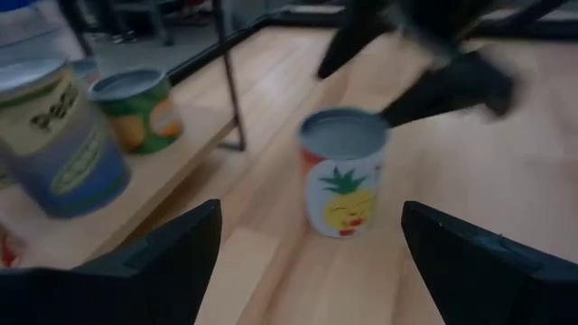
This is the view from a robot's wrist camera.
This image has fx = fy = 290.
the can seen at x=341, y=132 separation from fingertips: 4 in
